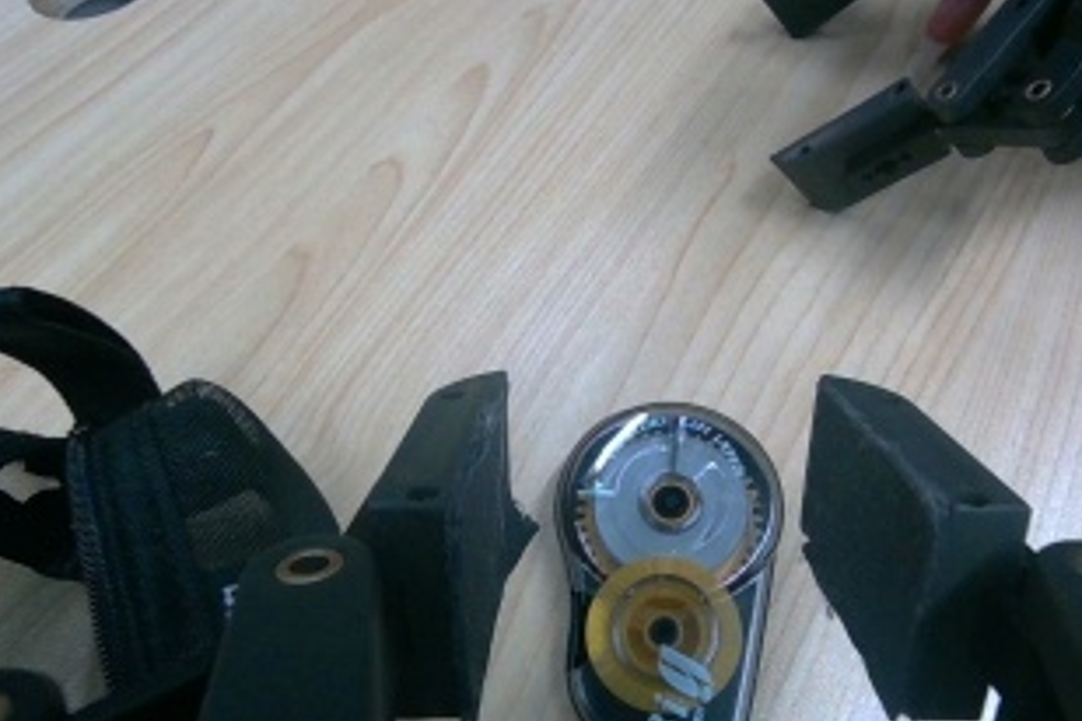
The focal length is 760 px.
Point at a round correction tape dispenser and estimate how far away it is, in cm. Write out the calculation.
Pixel: (667, 491)
Opposite edges: (573, 601), (759, 632)
Apparent size = √((759 - 573)² + (632 - 601)²) = 189 px
Real size ≈ 3.8 cm
Distance = focal length · real size / apparent size = 760 · 3.8 / 189 = 15.3 cm
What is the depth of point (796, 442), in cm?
18.4
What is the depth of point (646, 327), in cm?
20.2
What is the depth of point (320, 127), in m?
0.246
